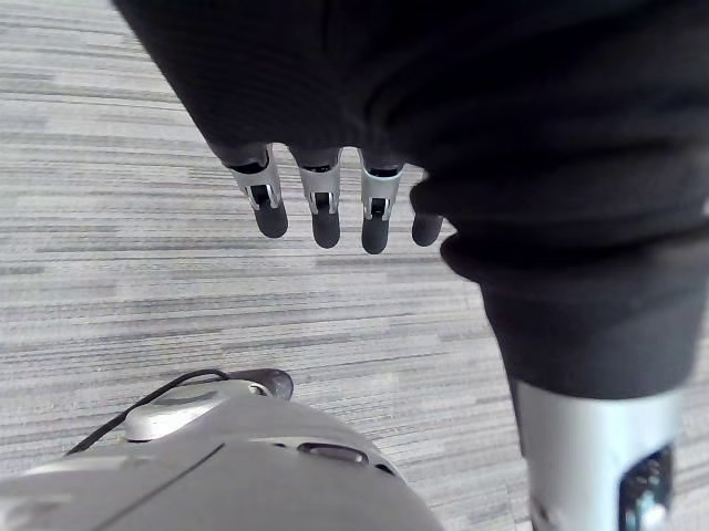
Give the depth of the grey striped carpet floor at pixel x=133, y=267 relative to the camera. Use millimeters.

530mm

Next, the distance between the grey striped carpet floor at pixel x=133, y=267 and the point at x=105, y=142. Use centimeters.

22.3cm

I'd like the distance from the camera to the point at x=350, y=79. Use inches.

2.6in

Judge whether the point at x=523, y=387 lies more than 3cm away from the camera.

yes

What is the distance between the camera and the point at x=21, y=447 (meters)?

0.451m

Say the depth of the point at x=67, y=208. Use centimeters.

52.8cm

